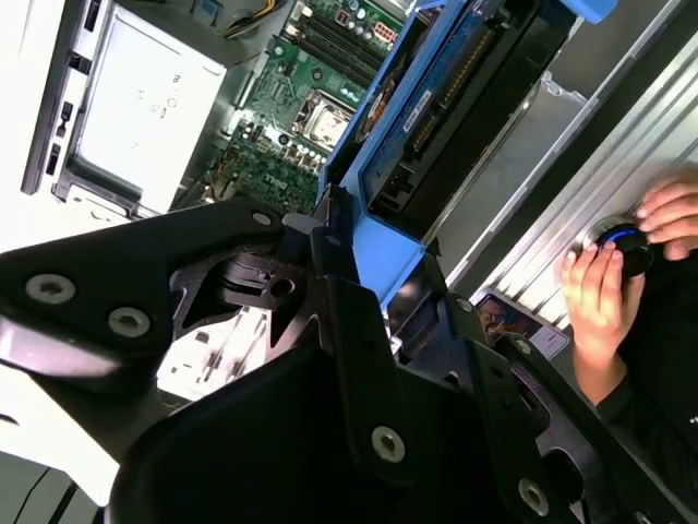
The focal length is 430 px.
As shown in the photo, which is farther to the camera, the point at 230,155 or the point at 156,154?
the point at 230,155

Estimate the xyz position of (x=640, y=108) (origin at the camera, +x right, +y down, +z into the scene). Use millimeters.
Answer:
(326, -168, 474)

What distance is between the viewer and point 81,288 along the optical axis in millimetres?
67

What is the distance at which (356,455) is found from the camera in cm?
6.1

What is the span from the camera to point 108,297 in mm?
68

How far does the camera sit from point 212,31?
0.396 m

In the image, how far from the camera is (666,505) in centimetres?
8.8

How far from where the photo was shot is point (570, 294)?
54.1 centimetres

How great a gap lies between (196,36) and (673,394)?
2.288 feet

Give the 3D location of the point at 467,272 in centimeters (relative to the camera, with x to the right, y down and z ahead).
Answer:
(10.2, 1.1, 36.6)

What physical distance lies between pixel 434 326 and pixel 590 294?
0.482 metres

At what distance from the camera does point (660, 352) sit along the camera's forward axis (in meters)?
0.592

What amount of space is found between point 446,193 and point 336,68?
333mm

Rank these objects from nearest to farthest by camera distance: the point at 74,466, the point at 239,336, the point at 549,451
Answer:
the point at 74,466 < the point at 549,451 < the point at 239,336

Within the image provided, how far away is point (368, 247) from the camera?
14.3 cm

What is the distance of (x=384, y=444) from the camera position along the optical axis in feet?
0.217

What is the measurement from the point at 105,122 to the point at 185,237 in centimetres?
28.3

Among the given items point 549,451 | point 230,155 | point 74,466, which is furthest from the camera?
point 230,155

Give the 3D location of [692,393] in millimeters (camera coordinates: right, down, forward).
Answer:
(446, 173, 553)

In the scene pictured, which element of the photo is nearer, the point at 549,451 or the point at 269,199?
the point at 549,451

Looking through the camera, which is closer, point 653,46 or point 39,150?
point 653,46

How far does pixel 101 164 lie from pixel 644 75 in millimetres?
397

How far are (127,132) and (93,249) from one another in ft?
0.938
